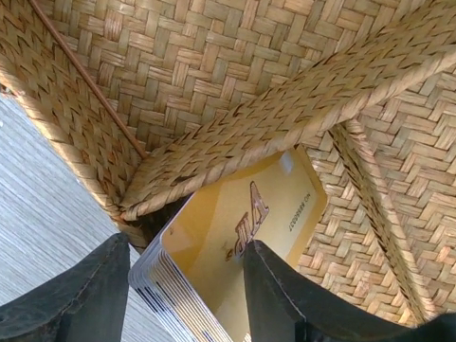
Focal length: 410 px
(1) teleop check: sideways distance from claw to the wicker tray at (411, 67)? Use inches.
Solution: 2.7 in to the right.
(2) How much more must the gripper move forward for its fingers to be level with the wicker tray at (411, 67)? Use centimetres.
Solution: 2.4 cm.
